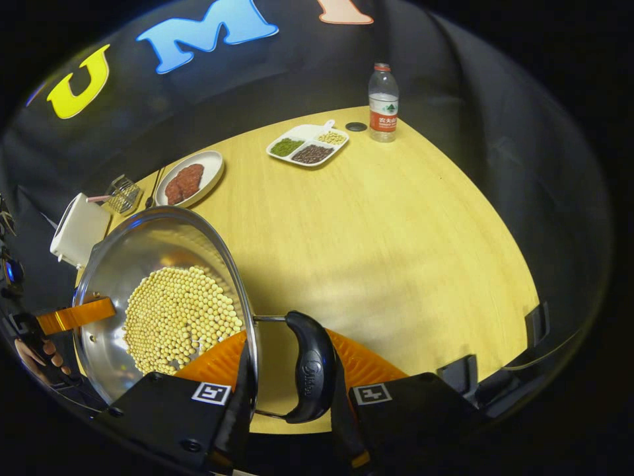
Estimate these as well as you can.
The image puts pixel (226, 198) at a depth of 40 centimeters.
The image puts pixel (233, 116) at a depth of 50 centimeters.
The image puts pixel (264, 200) at a depth of 38 centimeters.
The image puts pixel (460, 281) at a depth of 24 centimeters.
The image puts pixel (253, 339) at a depth of 10 centimeters.
